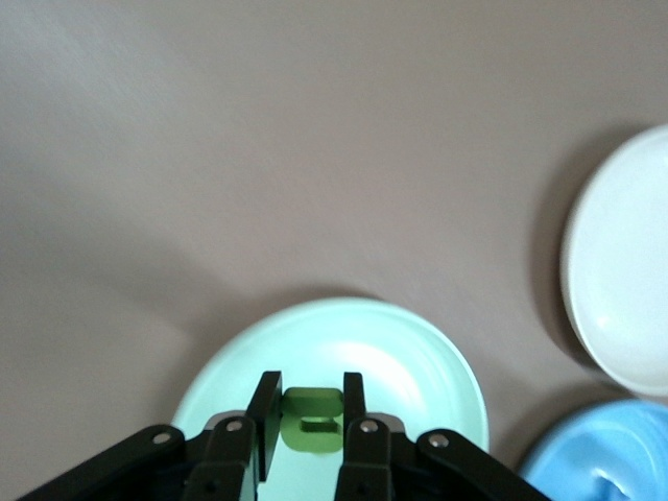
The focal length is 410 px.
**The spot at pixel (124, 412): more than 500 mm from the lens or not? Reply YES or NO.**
NO

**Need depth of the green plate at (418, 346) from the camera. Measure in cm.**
approximately 25.5 cm

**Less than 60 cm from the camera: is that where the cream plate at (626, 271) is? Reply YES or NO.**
YES

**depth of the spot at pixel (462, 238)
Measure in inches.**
approximately 11.0 in

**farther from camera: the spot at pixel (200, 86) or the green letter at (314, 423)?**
the spot at pixel (200, 86)

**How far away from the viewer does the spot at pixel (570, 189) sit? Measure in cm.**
approximately 29.9 cm

